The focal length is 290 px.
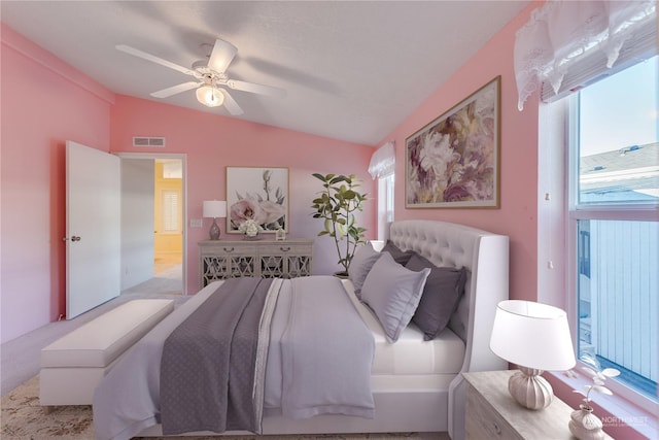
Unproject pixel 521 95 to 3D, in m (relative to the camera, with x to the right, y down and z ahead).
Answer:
(0.93, -0.60, 1.40)

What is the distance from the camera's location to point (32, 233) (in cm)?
298

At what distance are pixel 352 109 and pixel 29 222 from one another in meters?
3.56

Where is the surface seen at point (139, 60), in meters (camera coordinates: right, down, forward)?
(-1.97, -1.66, 3.01)

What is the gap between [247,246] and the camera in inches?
157

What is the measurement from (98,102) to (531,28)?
489 centimetres

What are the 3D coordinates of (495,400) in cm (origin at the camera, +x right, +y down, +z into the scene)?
(69, 75, 120)

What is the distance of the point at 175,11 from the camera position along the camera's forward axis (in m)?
2.10

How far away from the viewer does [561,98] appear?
139 centimetres

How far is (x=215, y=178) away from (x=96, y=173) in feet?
4.67

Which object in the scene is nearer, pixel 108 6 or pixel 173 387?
pixel 173 387

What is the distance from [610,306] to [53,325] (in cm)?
467

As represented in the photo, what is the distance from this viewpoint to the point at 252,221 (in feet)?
14.0

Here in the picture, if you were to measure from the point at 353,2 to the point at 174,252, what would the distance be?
324 inches

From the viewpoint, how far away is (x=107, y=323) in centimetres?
204

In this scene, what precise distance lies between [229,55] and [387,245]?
2.12 m

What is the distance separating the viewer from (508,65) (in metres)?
1.62

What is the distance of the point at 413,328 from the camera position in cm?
173

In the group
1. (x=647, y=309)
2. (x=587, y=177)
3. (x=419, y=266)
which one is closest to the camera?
(x=647, y=309)

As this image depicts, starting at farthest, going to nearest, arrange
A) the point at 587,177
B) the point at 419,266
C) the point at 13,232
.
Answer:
1. the point at 13,232
2. the point at 419,266
3. the point at 587,177

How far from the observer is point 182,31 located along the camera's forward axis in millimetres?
2355
